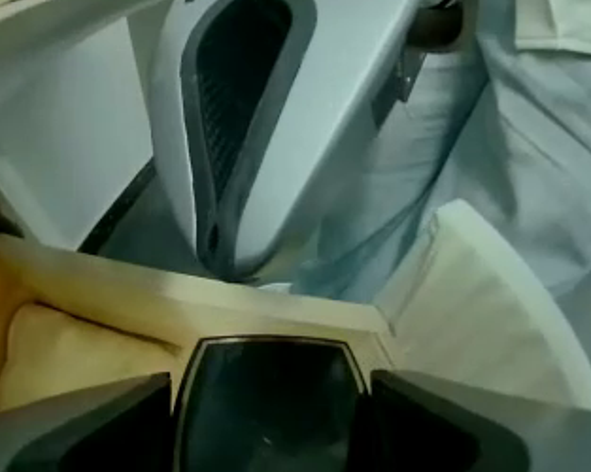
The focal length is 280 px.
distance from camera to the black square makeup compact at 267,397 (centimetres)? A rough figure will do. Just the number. 9
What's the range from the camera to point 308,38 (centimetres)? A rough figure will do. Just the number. 7
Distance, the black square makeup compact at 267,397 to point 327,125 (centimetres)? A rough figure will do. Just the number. 9
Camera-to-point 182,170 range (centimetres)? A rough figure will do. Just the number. 8
